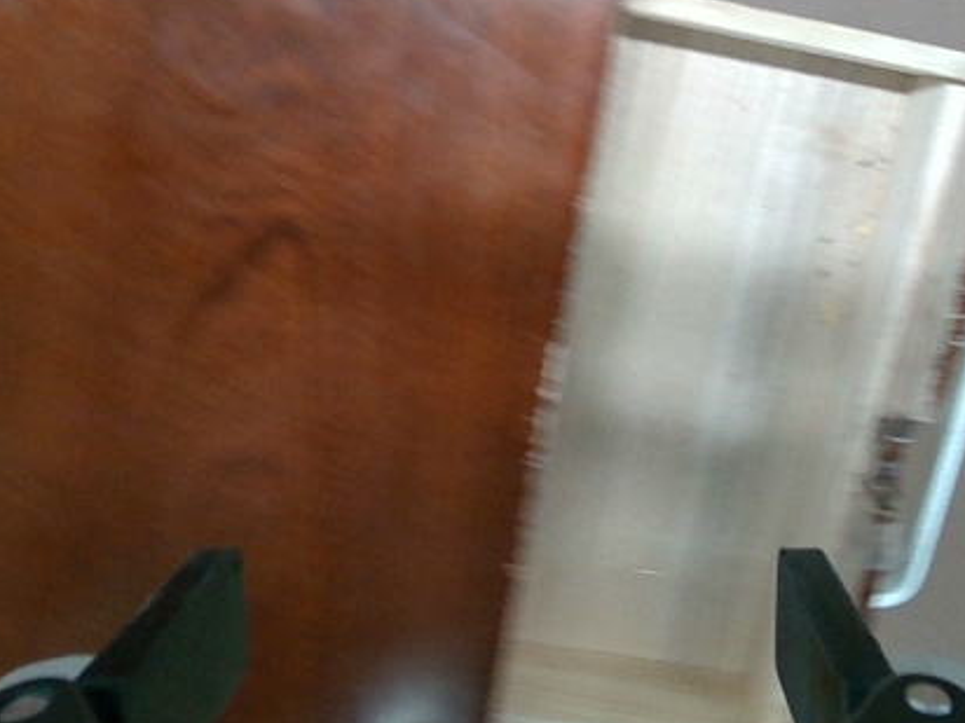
**Question:** If the gripper were to line up with the drawer seen at (750, 394), would it shift left or right?
**Answer:** right

**Question:** If the gripper were to line up with the box seen at (211, 253), would it shift left or right?
**Answer:** left

**Question:** How far forward along the tool axis does the drawer seen at (750, 394) sit relative to the gripper's fingertips? No need to be exact.
**Answer:** 10 inches

**Question:** How far does the TCP still need to travel forward to reach the level of the box seen at (211, 253)? No need to be exact.
**Answer:** 6 inches

